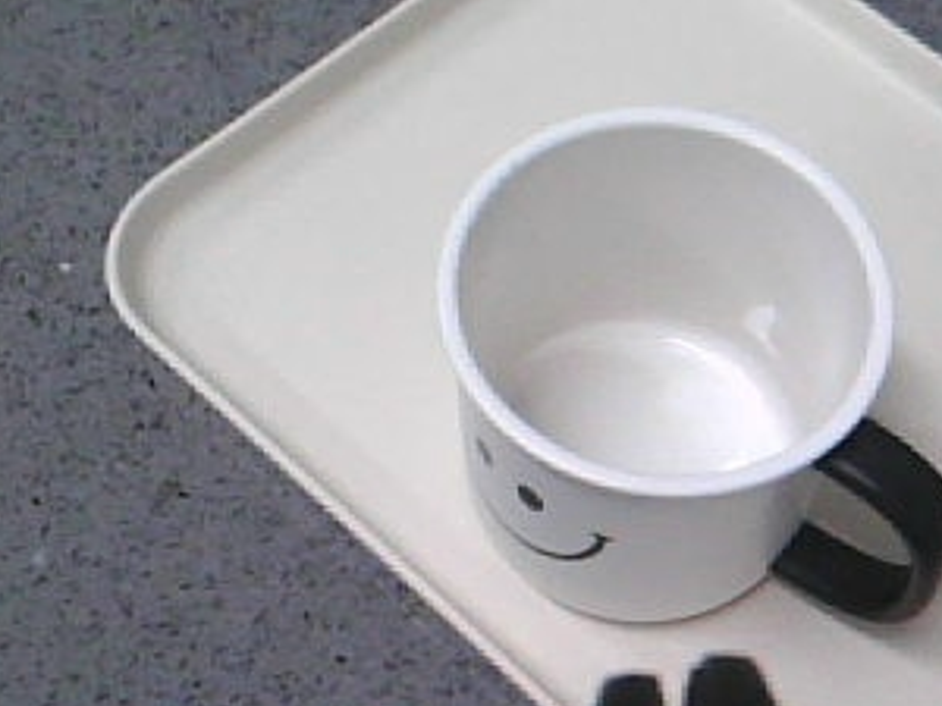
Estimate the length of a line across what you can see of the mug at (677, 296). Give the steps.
Real span ≈ 11.1 cm
Edge pixels: (643, 111), (734, 595)
Span in the image = √((734 − 643)² + (595 − 111)²) = 492 px
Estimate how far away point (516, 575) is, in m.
0.372
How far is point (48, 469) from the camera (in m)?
0.378
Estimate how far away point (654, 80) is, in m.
0.455
